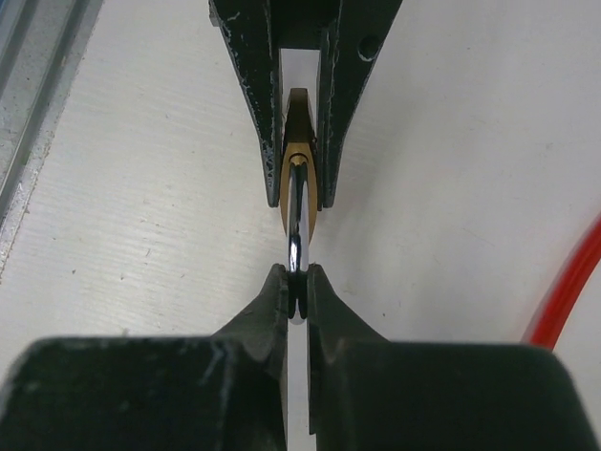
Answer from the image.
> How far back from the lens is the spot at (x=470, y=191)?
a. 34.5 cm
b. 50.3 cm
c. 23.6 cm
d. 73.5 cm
c
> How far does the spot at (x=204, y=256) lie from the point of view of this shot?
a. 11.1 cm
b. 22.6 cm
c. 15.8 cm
b
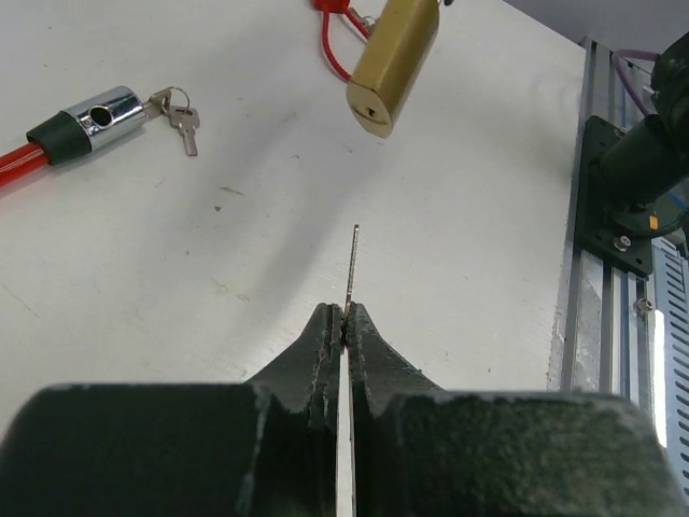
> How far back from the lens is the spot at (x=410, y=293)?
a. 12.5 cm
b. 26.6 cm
b
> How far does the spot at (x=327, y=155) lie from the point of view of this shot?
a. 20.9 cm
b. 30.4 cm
b
